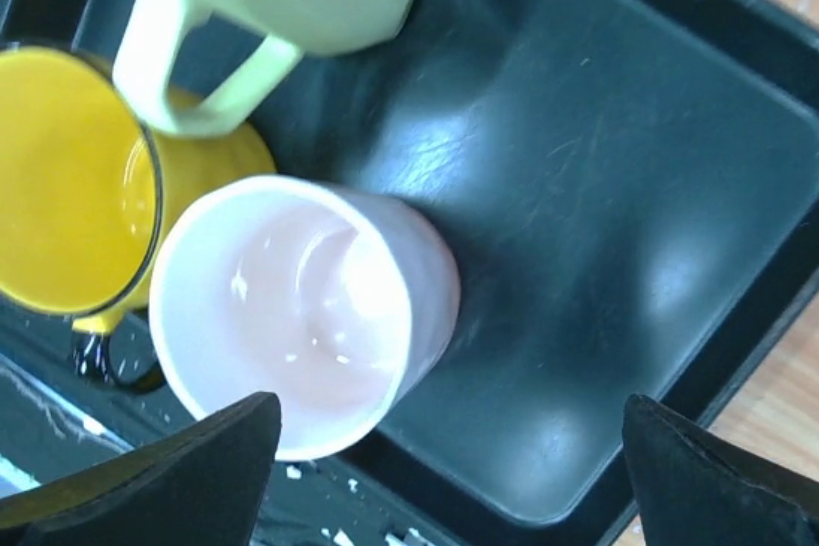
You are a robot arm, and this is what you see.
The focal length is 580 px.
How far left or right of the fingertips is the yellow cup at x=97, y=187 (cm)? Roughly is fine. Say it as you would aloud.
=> left: fifteen centimetres
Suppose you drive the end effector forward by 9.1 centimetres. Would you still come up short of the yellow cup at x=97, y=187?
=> yes
